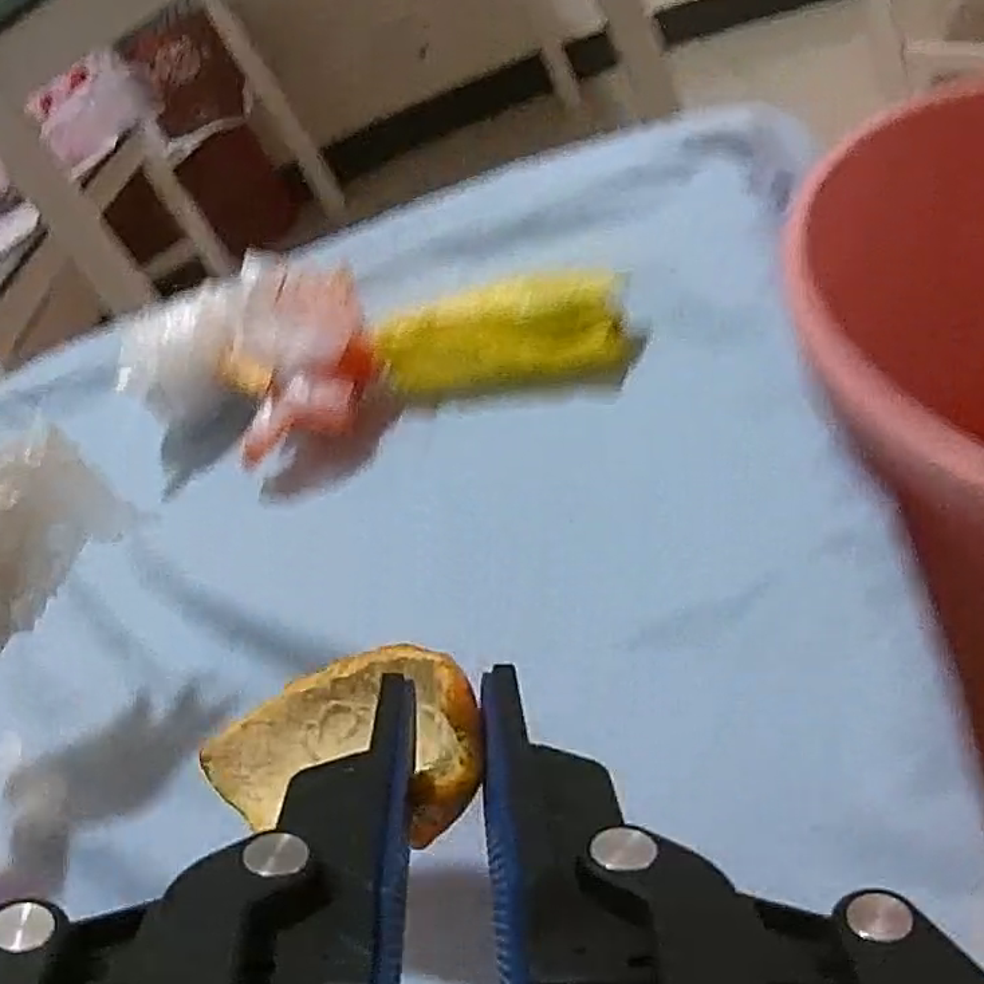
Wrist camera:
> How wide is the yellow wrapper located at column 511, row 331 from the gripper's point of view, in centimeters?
My estimate is 3.8 cm.
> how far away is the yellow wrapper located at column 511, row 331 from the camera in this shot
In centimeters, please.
Maybe 28.0 cm.
